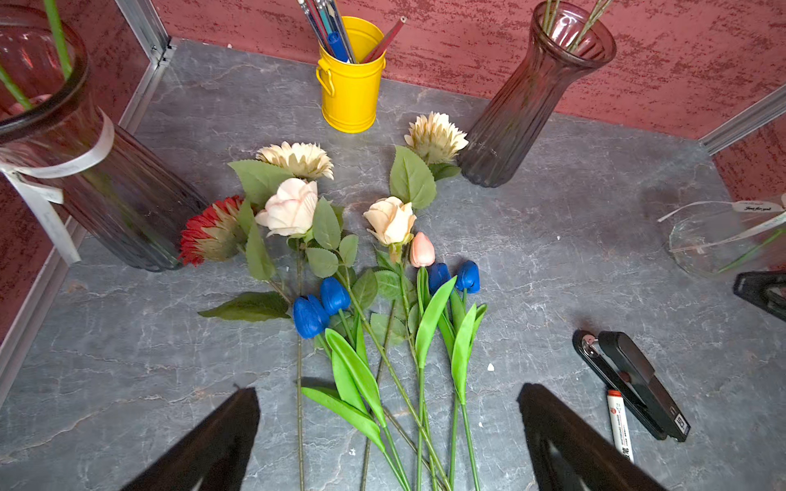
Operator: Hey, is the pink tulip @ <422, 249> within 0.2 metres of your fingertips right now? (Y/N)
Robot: N
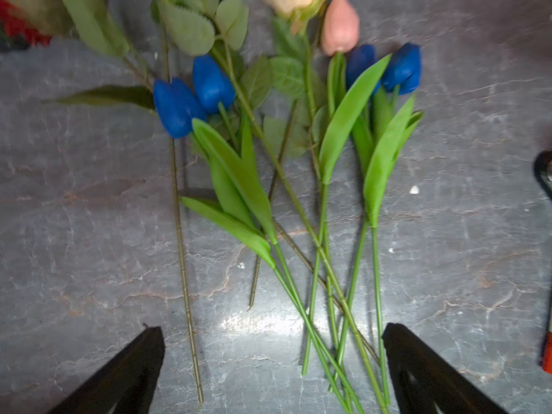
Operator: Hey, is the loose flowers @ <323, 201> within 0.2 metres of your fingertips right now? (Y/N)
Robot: Y
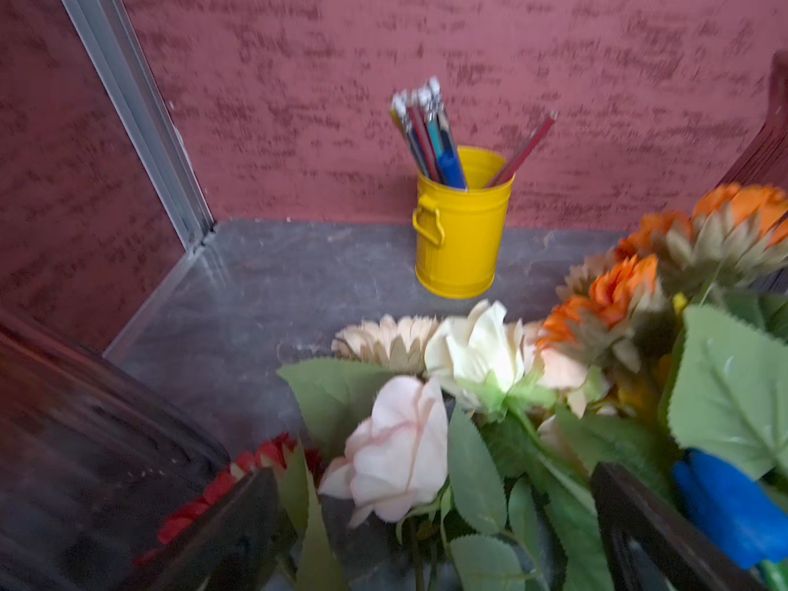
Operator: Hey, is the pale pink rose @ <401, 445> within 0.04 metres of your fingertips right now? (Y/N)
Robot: N
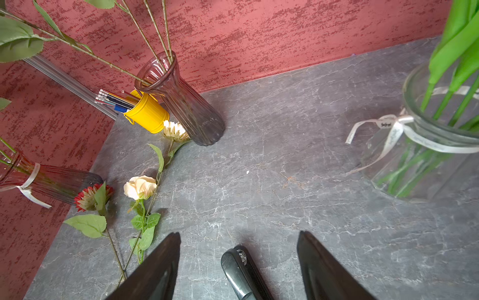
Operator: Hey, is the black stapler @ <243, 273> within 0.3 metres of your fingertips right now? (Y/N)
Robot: Y
